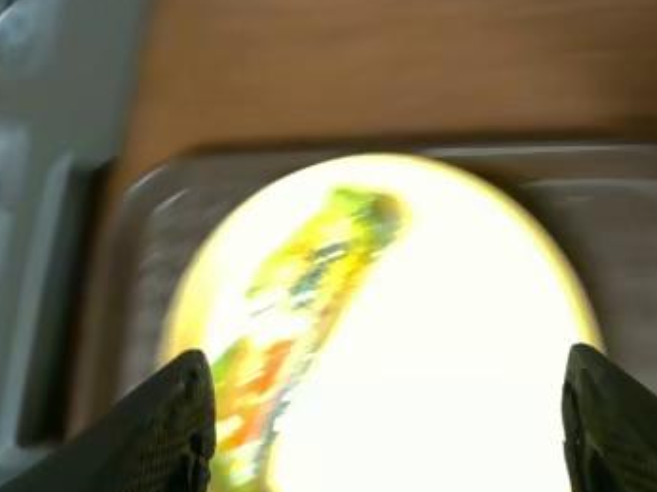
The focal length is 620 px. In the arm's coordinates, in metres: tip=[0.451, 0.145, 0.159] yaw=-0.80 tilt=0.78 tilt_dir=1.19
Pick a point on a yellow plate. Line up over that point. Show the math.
Yellow plate: at (422, 422)
Spot straight below the gripper: (531, 367)
Error right in the picture ≈ -0.045 m
Error up in the picture ≈ -0.022 m
Picture right, in the arm's axes = (cos(yaw), sin(yaw)) = (cos(-0.80), sin(-0.80)) = (0.697, -0.717)
Picture up, in the arm's axes = (-sin(yaw), cos(yaw)) = (0.717, 0.697)
Move = error right × picture right + error up × picture up = -0.045 × (0.697, -0.717) + (-0.022) × (0.717, 0.697) = (-0.047, 0.017) m
New position = tip + move = (0.451, 0.145) + (-0.047, 0.017) = (0.404, 0.162) m
Distance to move = √((-0.047)² + 0.017²) = 0.050 m
Lined up before the move (within 0.02 m)? 0.050 ≥ 0.02, so no
